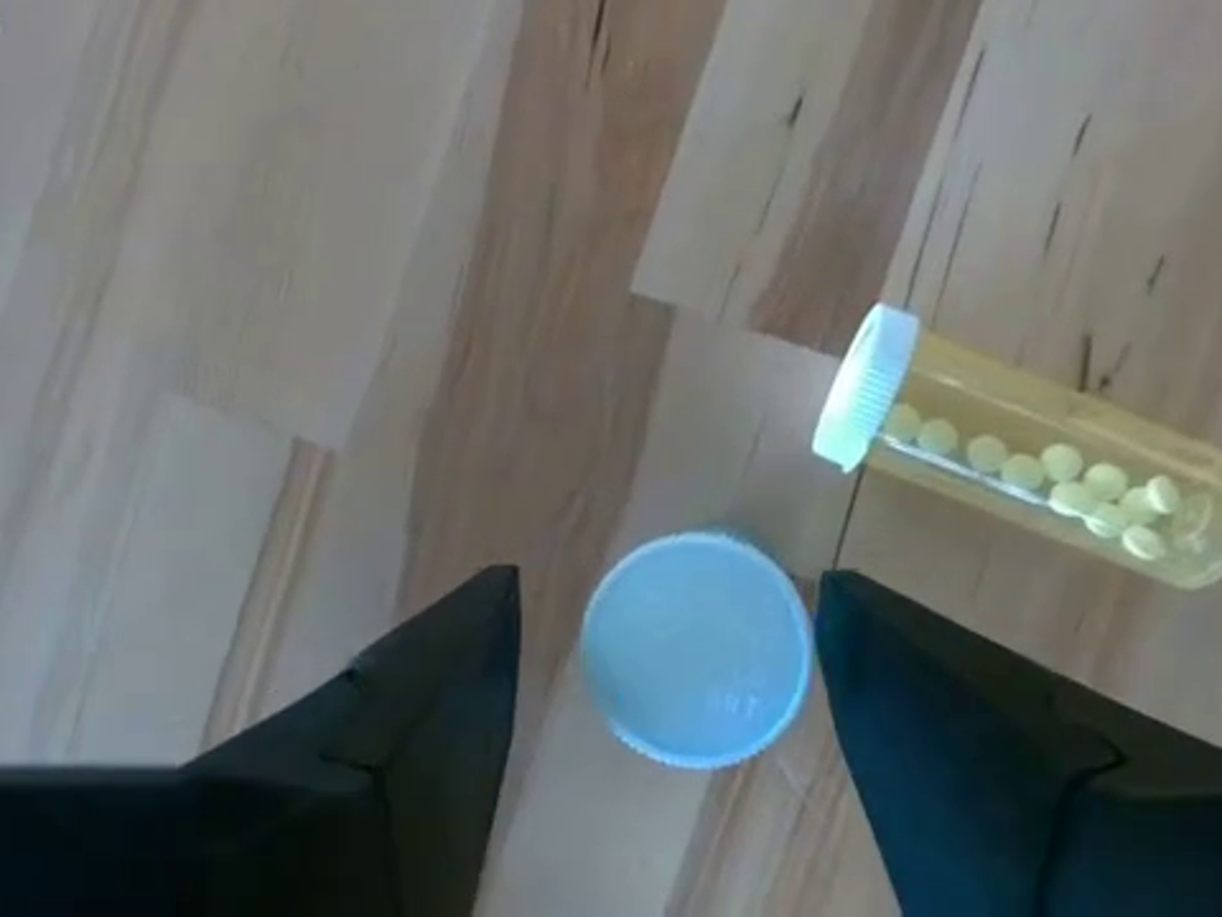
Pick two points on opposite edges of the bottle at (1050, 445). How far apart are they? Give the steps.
Real size ~ 2.6 cm
Edges: (1017, 523), (1073, 392)
Size in the image = sqrt((1073 - 1017)**2 + (523 - 392)**2) = 142 px
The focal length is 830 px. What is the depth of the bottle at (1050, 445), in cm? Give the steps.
Depth = focal length * real size / size in the image = 830 * 2.6 / 142 = 15.2 cm
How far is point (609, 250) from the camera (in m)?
0.164
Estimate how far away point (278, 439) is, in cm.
17.7
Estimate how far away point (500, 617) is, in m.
0.089
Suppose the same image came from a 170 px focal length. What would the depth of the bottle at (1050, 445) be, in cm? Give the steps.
Depth = focal length * real size / size in the image = 170 * 2.6 / 142 = 3.1 cm
